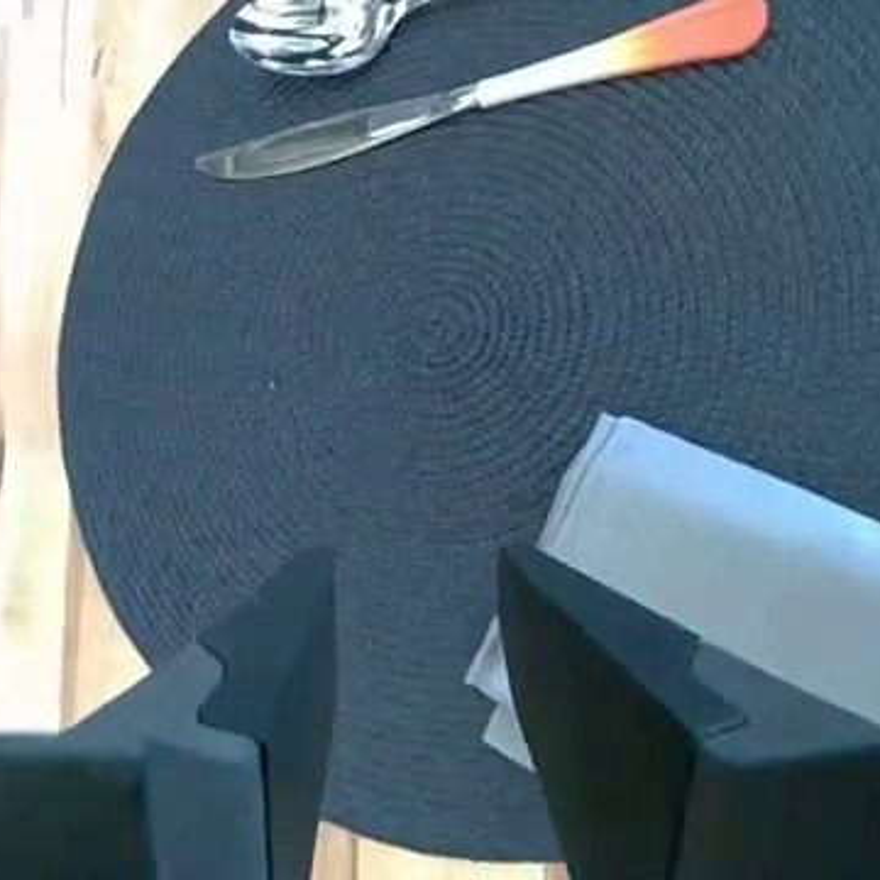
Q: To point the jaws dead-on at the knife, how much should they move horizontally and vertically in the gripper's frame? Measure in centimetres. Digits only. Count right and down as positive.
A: (-4.4, -5.7)
